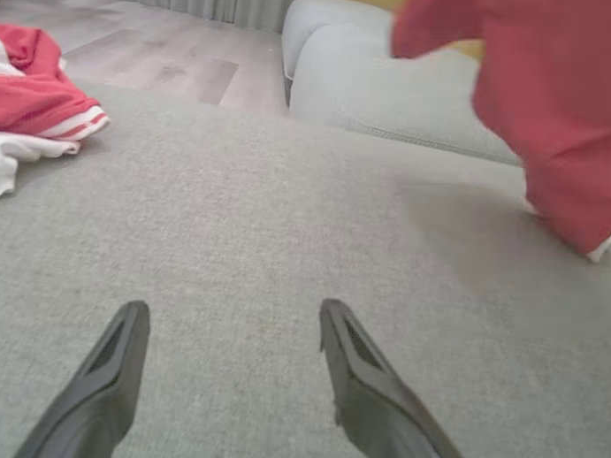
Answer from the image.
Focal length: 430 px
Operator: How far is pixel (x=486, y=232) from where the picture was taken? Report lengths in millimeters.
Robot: 307 mm
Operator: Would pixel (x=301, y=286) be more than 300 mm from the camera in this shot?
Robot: No
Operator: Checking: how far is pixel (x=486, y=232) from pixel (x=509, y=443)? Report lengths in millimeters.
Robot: 159 mm
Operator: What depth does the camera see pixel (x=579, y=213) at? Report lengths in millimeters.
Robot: 294 mm
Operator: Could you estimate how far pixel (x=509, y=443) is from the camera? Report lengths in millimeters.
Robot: 176 mm
